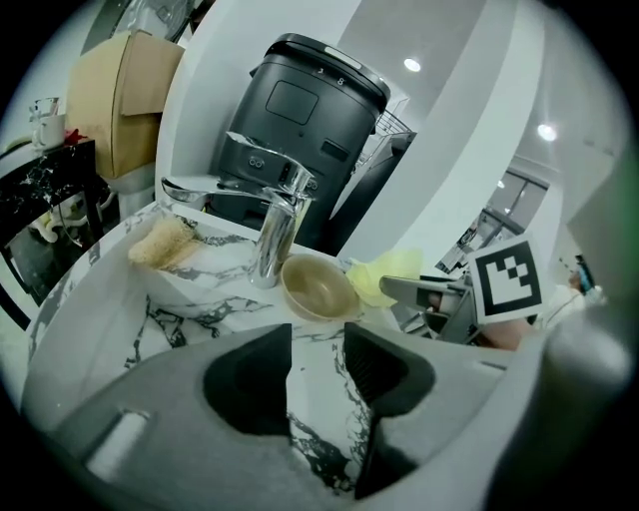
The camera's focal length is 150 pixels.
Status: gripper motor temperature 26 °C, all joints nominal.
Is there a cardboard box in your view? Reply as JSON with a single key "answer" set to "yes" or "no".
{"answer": "yes"}
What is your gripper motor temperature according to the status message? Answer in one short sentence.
My gripper motor temperature is 26 °C.
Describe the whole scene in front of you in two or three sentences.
My gripper is over a white basin with dark marble-like veining, where a shiny metal faucet stands near a tan bowl, something yellow and a beige, sponge-like item. Behind it is a large dark appliance or container, with a cardboard box off to the left. On the right, another gripper-like device carries a square black-and-white marker.
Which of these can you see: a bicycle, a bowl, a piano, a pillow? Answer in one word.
Bowl
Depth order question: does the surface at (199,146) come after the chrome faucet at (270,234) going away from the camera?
Yep.
